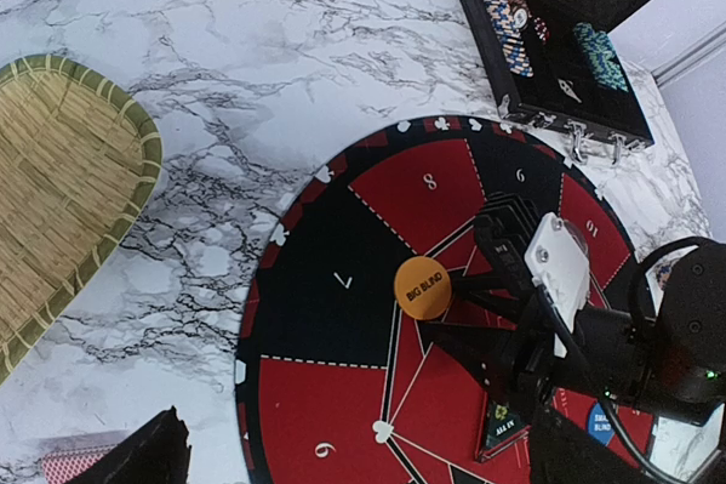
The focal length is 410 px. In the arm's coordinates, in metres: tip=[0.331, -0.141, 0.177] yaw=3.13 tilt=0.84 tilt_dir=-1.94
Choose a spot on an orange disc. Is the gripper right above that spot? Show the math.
Orange disc: at (422, 282)
Spot straight below the gripper: (261, 391)
Error right in the picture ≈ 0.118 m
Error up in the picture ≈ 0.079 m
Picture right, in the arm's axes = (cos(yaw), sin(yaw)) = (cos(3.13), sin(3.13)) = (-1.000, 0.012)
Picture up, in the arm's axes = (-sin(yaw), cos(yaw)) = (-0.012, -1.000)
Move = error right × picture right + error up × picture up = 0.118 × (-1.000, 0.012) + 0.079 × (-0.012, -1.000) = (-0.119, -0.078) m
Goal = tip + move = (0.331, -0.141) + (-0.119, -0.078) = (0.212, -0.219) m
Length of the move = √((-0.119)² + (-0.078)²) = 0.142 m
Lined up (within 0.02 m)? 0.142 ≥ 0.02, so no
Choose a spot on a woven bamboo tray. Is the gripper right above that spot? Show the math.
Woven bamboo tray: at (61, 152)
Spot straight below the gripper: (261, 391)
Error right in the picture ≈ -0.156 m
Error up in the picture ≈ 0.146 m
Picture right, in the arm's axes = (cos(yaw), sin(yaw)) = (cos(3.13), sin(3.13)) = (-1.000, 0.012)
Picture up, in the arm's axes = (-sin(yaw), cos(yaw)) = (-0.012, -1.000)
Move = error right × picture right + error up × picture up = -0.156 × (-1.000, 0.012) + 0.146 × (-0.012, -1.000) = (0.154, -0.148) m
Goal = tip + move = (0.331, -0.141) + (0.154, -0.148) = (0.485, -0.289) m
Length of the move = √(0.154² + (-0.148)²) = 0.214 m
Lined up (within 0.02 m)? 0.214 ≥ 0.02, so no
